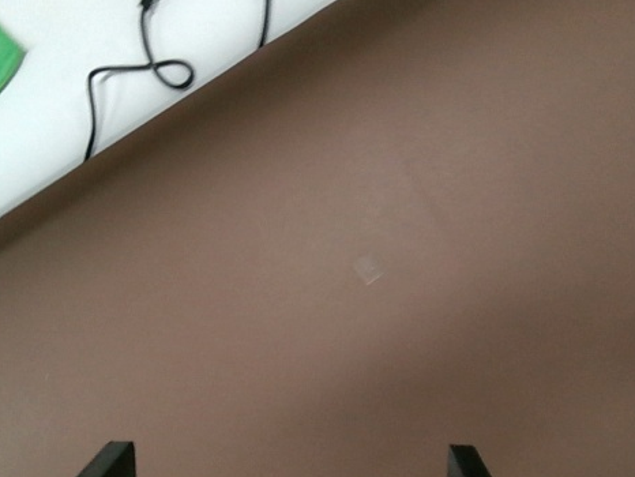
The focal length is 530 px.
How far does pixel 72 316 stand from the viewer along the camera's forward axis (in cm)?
62.8

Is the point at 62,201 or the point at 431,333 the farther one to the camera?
the point at 62,201

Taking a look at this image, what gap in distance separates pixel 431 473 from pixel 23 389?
19.38 inches

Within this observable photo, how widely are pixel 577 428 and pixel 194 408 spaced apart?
420mm

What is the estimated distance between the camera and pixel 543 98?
54.8 centimetres

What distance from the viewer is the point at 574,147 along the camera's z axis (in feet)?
1.780

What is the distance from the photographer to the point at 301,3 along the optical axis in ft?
1.905

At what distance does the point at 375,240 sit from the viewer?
57.3cm

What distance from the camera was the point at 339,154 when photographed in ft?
1.901

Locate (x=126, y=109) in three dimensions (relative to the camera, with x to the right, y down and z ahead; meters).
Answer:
(-0.218, -0.146, 0.609)

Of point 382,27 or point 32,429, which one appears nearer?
point 382,27

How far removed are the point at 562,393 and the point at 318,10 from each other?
0.484 m

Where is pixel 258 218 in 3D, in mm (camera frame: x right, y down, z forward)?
(-66, -22, 593)

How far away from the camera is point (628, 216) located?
0.534m

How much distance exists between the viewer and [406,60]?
0.569 metres

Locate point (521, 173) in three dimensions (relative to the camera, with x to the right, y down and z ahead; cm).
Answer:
(21.4, -6.8, 55.1)

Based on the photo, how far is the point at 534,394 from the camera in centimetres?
54.6

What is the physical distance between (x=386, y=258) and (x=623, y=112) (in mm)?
284

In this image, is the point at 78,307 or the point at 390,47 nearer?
the point at 390,47

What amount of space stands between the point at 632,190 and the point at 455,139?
0.187 m

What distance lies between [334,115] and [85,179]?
0.990ft
